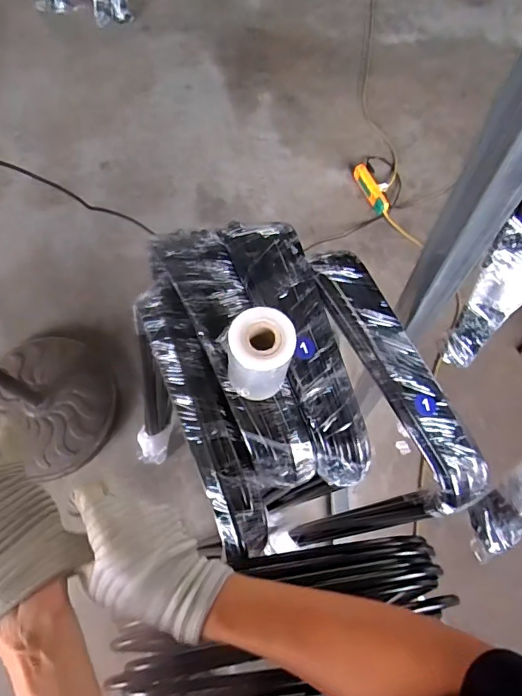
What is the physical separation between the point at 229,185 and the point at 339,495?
107.4 cm

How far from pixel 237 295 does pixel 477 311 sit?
38.9 cm

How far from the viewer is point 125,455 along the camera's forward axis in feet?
4.35

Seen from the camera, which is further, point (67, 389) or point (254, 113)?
point (254, 113)

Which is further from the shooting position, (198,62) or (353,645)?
(198,62)

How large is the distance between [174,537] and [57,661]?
10.3 centimetres

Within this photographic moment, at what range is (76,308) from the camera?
5.121ft

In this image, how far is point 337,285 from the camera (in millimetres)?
560

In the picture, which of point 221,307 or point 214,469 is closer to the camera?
point 214,469

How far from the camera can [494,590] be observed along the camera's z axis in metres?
1.18

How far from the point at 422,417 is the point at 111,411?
103.7 cm

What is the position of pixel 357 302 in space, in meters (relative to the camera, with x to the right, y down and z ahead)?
(0.113, -0.053, 0.556)

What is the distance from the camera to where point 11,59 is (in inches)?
79.86

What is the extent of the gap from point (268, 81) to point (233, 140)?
1.306 ft

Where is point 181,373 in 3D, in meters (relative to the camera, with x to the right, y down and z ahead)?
(-0.087, 0.028, 0.518)

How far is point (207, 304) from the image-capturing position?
1.780 feet

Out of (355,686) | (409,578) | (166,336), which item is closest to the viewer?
(355,686)

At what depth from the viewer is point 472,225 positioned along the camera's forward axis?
375 mm

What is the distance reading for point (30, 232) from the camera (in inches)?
59.31

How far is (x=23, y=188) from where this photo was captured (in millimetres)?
1640

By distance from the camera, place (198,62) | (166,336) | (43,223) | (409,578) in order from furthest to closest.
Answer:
(198,62) → (43,223) → (166,336) → (409,578)

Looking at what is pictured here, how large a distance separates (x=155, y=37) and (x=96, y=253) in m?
0.96

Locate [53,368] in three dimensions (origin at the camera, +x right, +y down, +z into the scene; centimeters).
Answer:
(-60.2, 5.8, 137.1)
